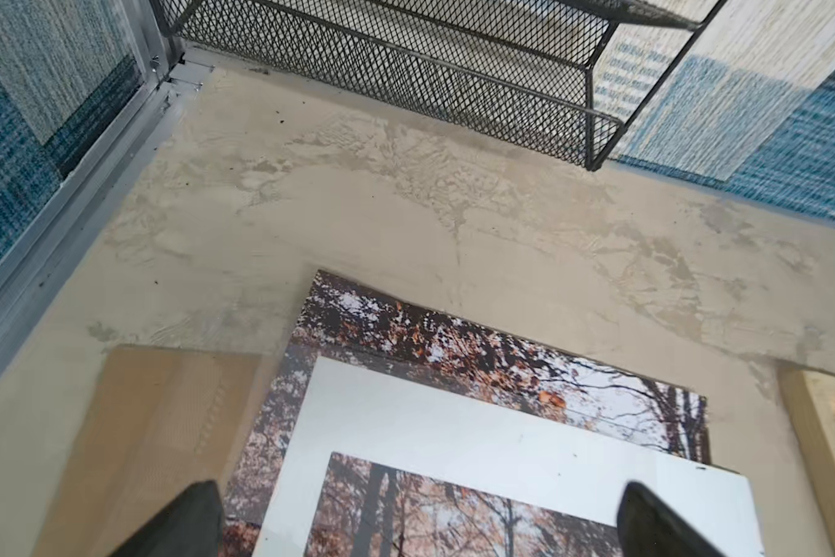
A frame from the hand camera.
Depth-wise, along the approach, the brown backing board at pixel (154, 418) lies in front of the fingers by 11.4 centimetres.
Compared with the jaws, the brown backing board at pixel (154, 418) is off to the left.
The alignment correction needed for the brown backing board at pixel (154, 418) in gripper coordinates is 14.7 centimetres left and 8.7 centimetres down.
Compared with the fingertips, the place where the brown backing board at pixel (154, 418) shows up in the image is higher.
